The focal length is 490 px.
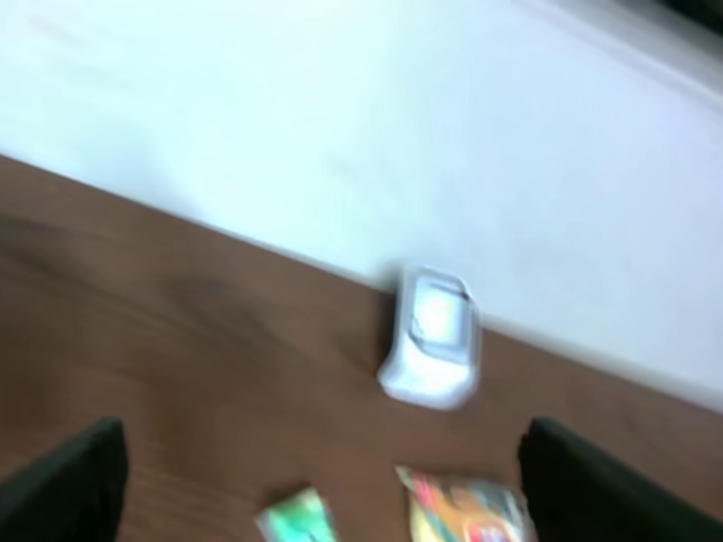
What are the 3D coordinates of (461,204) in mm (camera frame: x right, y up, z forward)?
(108, 73, 544)

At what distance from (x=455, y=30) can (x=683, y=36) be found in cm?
19.8

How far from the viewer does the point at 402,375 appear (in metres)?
0.521

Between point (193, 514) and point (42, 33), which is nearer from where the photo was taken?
point (193, 514)

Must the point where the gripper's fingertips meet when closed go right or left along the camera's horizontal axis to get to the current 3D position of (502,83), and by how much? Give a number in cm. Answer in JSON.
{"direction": "right", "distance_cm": 13.3}

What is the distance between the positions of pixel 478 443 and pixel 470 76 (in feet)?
1.244

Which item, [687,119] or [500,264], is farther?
[500,264]

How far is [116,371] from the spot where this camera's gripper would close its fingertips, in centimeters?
38.6

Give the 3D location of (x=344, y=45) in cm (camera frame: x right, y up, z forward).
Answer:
(-1.6, 19.4, 41.9)

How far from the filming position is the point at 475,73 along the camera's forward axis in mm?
438

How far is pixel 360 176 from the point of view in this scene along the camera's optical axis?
1.698 feet

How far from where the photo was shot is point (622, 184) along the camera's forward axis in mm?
524

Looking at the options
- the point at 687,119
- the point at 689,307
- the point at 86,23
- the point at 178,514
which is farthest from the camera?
the point at 689,307

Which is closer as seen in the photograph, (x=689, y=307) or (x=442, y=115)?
(x=442, y=115)

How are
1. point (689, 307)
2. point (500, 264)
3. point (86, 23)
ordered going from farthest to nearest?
point (689, 307)
point (500, 264)
point (86, 23)

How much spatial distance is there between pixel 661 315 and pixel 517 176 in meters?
0.331

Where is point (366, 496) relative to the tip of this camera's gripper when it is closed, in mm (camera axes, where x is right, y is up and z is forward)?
(13, -175, 359)

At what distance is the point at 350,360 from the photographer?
53.7 centimetres

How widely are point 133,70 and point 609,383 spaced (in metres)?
0.711

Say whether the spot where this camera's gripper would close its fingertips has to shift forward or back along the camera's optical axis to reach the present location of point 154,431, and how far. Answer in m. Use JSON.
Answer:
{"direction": "forward", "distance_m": 0.307}

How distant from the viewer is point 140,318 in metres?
0.455

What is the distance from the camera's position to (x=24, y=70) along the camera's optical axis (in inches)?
16.99

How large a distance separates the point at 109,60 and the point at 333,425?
0.402 metres

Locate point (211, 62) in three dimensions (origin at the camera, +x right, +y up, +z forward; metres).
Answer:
(-0.134, 0.187, 0.427)

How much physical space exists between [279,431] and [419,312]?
0.187 meters

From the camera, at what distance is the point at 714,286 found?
2.090 feet

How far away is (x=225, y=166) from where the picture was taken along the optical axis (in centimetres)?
50.9
